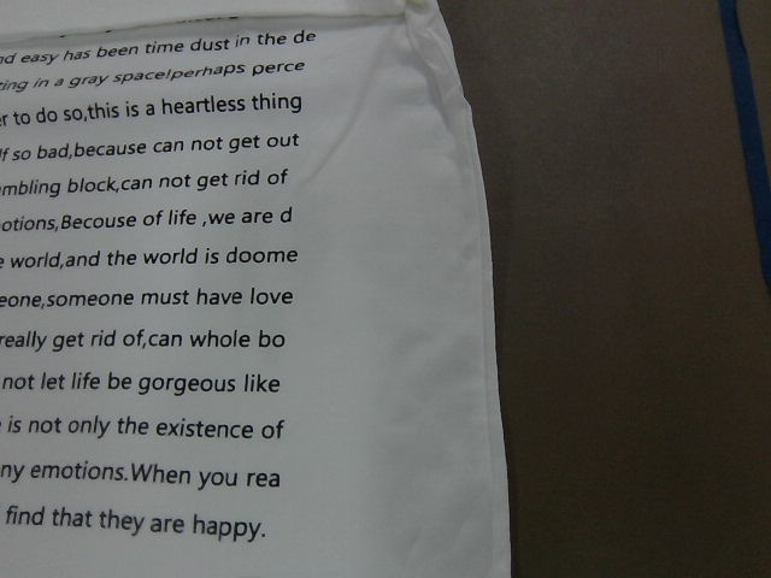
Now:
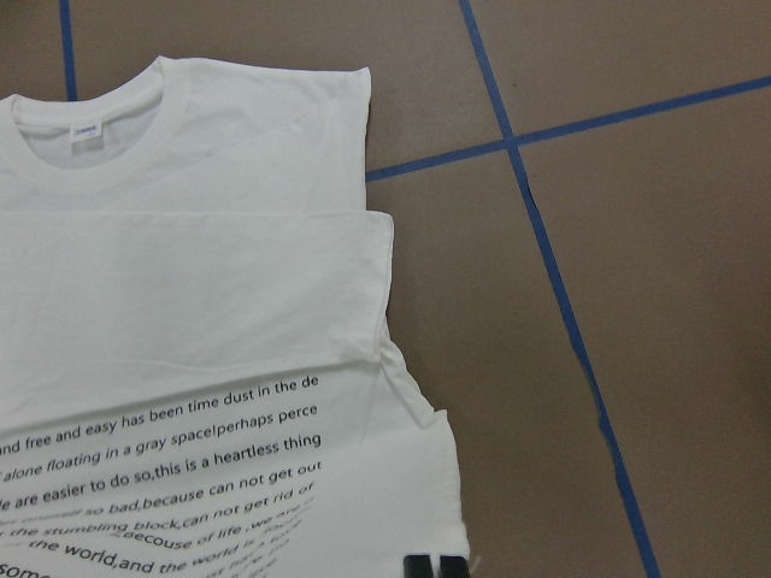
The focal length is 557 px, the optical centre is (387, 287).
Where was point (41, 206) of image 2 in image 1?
out of view
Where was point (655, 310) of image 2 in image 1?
out of view
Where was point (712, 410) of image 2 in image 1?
out of view
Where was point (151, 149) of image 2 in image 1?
out of view
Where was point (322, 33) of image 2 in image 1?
out of view
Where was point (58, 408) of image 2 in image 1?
out of view
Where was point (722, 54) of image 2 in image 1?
out of view
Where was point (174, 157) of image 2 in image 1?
out of view
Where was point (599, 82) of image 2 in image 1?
out of view
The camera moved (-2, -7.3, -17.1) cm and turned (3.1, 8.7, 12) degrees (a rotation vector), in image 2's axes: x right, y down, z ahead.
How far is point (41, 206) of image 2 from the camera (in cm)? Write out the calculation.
Same point in image 1: out of view, so can't triangulate
Depth by eye ≈ 51.0 cm
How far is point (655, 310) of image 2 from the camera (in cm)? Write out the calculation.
Same point in image 1: out of view, so can't triangulate
Depth by eye ≈ 46.3 cm
